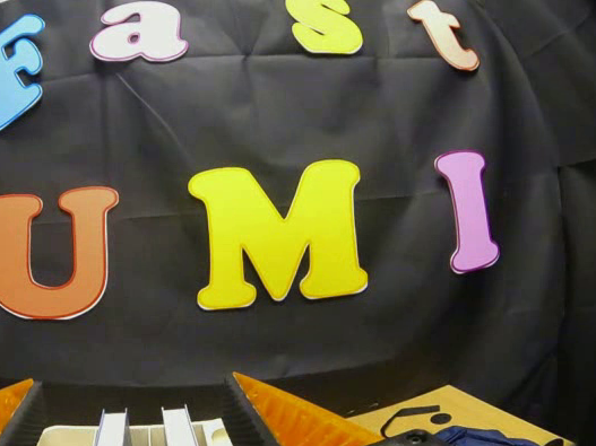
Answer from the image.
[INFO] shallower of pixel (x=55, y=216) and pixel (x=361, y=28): pixel (x=55, y=216)
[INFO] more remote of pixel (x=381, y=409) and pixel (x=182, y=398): pixel (x=381, y=409)
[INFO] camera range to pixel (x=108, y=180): 587 millimetres
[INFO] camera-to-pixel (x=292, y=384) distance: 623 millimetres
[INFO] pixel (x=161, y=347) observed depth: 566 millimetres
